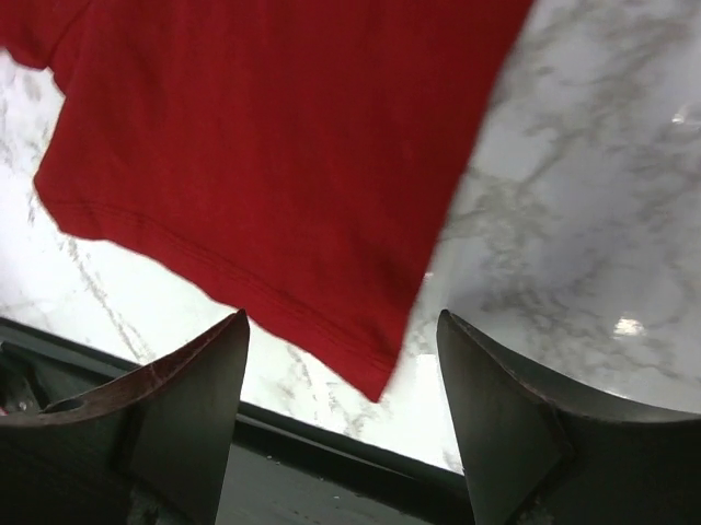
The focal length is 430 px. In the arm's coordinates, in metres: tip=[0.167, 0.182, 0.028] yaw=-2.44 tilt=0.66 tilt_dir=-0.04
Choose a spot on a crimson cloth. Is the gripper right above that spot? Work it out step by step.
Crimson cloth: at (274, 148)
Spot straight below the gripper: (366, 300)
Offset right in the picture ≈ -0.038 m
Offset up in the picture ≈ 0.054 m
Picture right, in the arm's axes = (cos(yaw), sin(yaw)) = (cos(-2.44), sin(-2.44)) = (-0.764, -0.645)
Picture up, in the arm's axes = (-sin(yaw), cos(yaw)) = (0.645, -0.764)
Move = offset right × picture right + offset up × picture up = -0.038 × (-0.764, -0.645) + 0.054 × (0.645, -0.764) = (0.064, -0.017) m
Goal = tip + move = (0.167, 0.182) + (0.064, -0.017) = (0.231, 0.165) m
Length of the move = √(0.064² + (-0.017)²) = 0.066 m
Lined up (within 0.02 m)? 0.066 ≥ 0.02, so no
